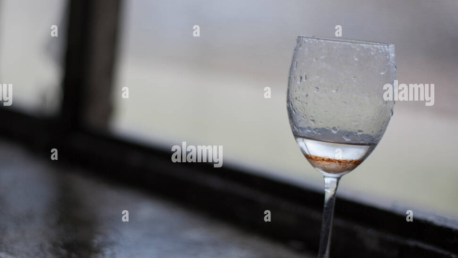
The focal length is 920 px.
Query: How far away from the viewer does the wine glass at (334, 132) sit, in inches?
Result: About 23.8 inches.
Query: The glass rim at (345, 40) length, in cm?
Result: 6.3 centimeters end to end.
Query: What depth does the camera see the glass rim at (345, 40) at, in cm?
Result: The glass rim at (345, 40) sits about 59.9 centimeters away.
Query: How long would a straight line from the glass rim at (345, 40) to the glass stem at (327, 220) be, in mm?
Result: Roughly 126 millimeters in a straight line.
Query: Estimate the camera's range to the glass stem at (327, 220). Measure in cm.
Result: The depth is 64.0 centimeters.
